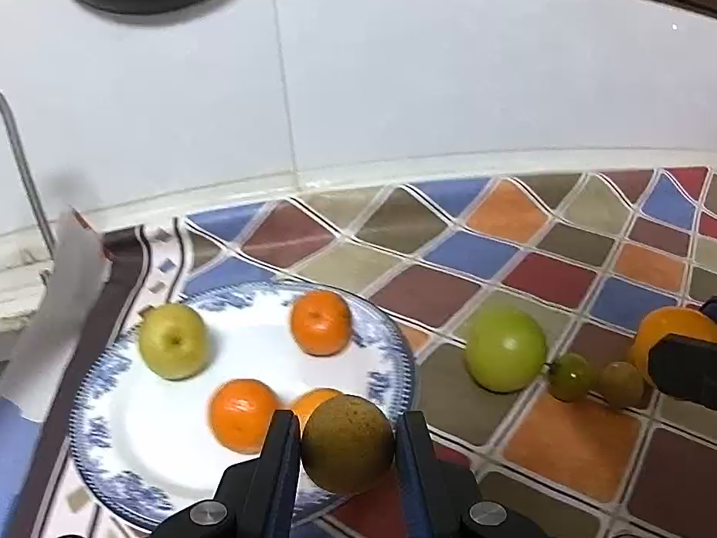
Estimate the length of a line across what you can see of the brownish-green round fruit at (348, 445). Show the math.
True size: about 2.8 cm
Edges: (348, 395), (348, 497)
Size in the image = 497 - 395 = 102 px
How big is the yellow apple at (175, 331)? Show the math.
True size: about 5.0 cm
Edges: (175, 302), (175, 381)
Size in the image = 381 - 302 = 79 px
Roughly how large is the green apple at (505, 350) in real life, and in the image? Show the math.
True size: about 5.2 cm
Edges: (504, 394), (508, 303)
Size in the image = sqrt((508 - 504)^2 + (394 - 303)^2) = 91 px
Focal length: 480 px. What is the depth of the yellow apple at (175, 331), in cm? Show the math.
Depth = focal length * true size / size in the image = 480 * 5.0 / 79 = 30.4 cm
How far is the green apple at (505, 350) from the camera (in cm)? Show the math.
Depth = focal length * true size / size in the image = 480 * 5.2 / 91 = 27.4 cm
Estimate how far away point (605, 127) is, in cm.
45.5
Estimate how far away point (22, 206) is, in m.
0.411
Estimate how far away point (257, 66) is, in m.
0.382
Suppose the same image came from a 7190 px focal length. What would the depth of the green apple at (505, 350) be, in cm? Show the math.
Depth = focal length * true size / size in the image = 7190 * 5.2 / 91 = 410.9 cm
